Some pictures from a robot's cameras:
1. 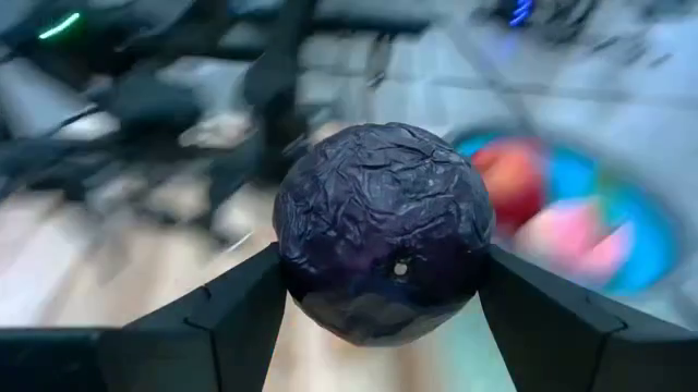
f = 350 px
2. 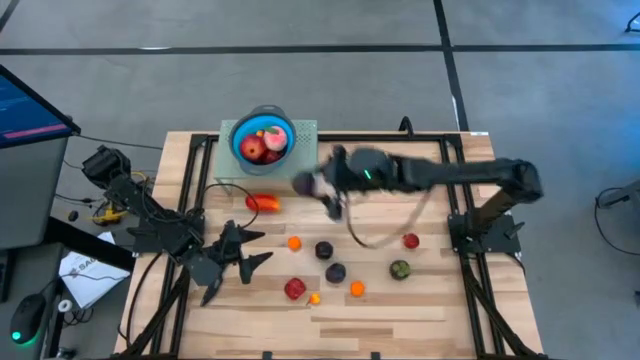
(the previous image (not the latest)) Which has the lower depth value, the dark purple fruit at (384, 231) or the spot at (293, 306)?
The dark purple fruit at (384, 231).

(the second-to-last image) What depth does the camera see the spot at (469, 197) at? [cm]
Roughly 9.0 cm.

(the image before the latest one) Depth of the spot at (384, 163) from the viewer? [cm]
Roughly 8.9 cm.

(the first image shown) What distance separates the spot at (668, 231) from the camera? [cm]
Roughly 27.6 cm.

